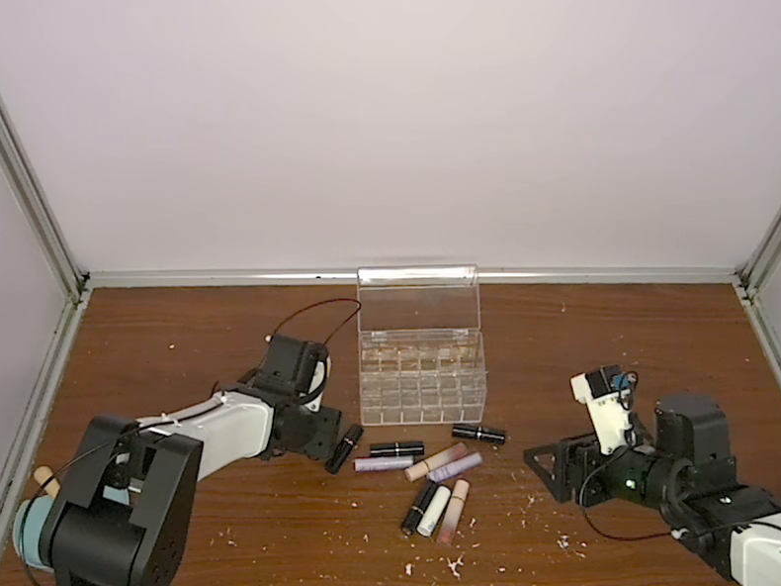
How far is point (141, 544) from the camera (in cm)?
53.1
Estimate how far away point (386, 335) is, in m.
1.039
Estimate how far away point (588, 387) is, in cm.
78.5
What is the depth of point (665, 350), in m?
1.149
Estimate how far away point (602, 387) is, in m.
0.766
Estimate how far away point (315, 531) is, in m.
0.944
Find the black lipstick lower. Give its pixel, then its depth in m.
(426, 488), 0.967 m
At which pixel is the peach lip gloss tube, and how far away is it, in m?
(417, 470), 0.984 m
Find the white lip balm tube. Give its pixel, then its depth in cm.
(437, 501), 95.3 cm
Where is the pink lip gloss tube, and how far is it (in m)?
(456, 508), 0.951 m
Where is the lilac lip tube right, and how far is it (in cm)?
(467, 462), 99.1 cm
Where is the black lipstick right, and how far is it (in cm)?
(461, 429), 103.0 cm
